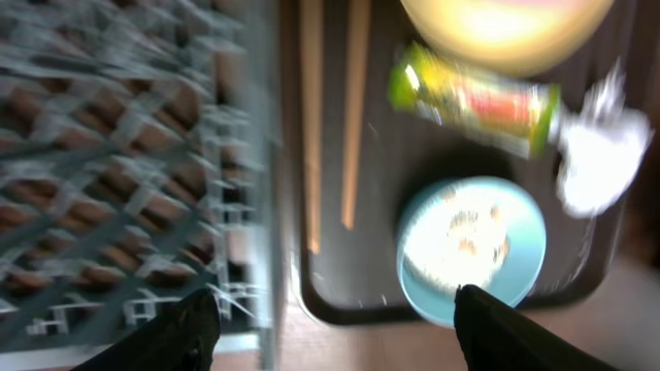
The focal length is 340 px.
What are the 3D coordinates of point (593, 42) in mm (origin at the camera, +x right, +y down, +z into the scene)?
(215, -118, 273)

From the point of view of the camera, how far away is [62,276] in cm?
26.0

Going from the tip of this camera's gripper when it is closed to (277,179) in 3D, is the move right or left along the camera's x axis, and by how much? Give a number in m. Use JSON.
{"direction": "left", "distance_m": 0.041}

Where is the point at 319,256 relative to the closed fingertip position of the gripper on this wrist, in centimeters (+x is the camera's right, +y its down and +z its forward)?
(-1.0, 2.7, 19.2)

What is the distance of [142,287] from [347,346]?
0.615 feet

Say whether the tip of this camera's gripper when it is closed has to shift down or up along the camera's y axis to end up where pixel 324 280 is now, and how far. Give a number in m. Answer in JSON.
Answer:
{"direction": "down", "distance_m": 0.050}

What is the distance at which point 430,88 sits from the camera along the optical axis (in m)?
0.26

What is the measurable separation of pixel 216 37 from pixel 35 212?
0.616ft

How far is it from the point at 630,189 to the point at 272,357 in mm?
349

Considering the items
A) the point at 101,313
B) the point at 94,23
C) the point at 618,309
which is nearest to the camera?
the point at 94,23

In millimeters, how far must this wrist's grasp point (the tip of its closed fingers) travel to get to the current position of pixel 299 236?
181

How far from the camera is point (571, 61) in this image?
27.4cm

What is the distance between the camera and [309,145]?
0.26 metres

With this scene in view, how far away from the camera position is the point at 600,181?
0.28 metres

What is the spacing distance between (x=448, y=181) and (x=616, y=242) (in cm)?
18.4

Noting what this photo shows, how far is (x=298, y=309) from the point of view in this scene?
29.9 cm

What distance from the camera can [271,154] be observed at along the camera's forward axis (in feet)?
0.83

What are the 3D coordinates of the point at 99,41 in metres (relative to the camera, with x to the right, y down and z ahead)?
(-0.158, -0.098, 0.225)

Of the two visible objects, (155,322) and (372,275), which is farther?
(372,275)

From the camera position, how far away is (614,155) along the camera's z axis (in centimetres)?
26.6

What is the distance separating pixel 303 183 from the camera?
0.27 metres

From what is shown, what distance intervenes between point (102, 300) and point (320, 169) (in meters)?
0.20

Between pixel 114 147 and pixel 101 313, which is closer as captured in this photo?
pixel 114 147

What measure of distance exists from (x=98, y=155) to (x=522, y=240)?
1.113 feet

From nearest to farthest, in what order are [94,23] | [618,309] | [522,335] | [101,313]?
[522,335] → [94,23] → [101,313] → [618,309]

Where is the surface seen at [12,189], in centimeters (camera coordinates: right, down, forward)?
(-23.2, 0.2, 24.1)

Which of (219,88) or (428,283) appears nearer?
(219,88)
